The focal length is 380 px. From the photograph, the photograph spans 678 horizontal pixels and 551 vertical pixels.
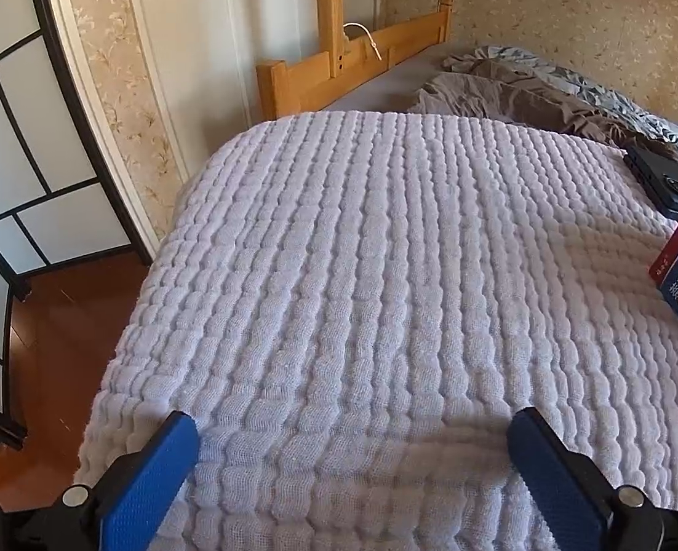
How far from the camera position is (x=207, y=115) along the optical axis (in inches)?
50.46

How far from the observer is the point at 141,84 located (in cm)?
96.8

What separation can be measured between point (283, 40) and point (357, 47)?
1.702ft

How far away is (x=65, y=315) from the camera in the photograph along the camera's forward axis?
120.0 centimetres

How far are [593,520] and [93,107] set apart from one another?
1236mm

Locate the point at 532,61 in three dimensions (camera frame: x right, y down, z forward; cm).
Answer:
(90.3, -105.7, 143.2)

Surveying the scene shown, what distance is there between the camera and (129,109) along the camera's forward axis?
0.97m

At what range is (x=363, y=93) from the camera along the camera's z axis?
45.53 inches

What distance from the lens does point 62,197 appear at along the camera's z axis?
1.06 m

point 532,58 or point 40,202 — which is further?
point 532,58

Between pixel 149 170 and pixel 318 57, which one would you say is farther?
pixel 149 170

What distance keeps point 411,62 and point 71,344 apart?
68.77 inches

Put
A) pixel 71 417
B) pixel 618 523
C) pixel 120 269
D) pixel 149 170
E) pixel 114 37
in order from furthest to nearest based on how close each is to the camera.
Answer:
pixel 120 269 > pixel 149 170 > pixel 71 417 > pixel 114 37 > pixel 618 523

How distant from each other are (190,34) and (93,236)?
32.19 inches

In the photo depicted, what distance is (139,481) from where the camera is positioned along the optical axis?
77mm

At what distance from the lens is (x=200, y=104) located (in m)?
1.23

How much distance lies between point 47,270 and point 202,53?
1.12 m

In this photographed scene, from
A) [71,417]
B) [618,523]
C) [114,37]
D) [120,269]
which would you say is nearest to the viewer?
[618,523]

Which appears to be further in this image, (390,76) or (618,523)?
(390,76)

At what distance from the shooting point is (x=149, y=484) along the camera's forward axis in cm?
8.0

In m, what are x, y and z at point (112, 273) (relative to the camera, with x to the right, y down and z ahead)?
(-0.891, -0.028, 1.307)

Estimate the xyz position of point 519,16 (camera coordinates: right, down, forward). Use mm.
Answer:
(1007, -1534, 1622)

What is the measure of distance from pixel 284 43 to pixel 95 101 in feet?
3.02
